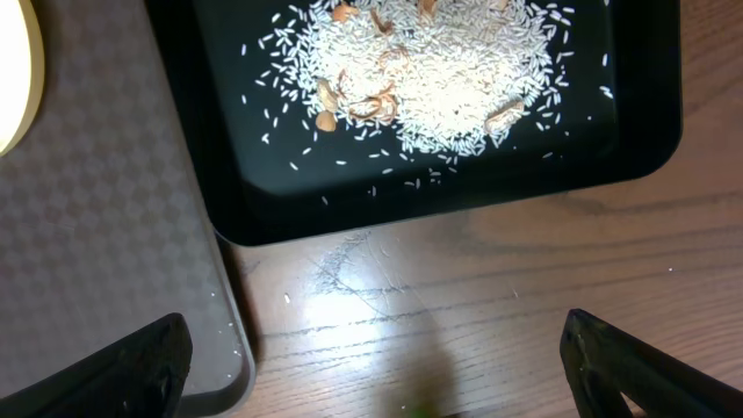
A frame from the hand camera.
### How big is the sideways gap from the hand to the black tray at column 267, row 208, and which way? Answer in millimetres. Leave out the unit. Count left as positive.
71

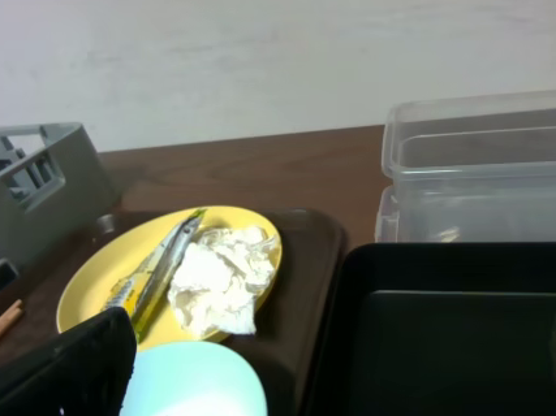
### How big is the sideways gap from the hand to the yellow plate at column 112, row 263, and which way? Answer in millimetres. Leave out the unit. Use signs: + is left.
209

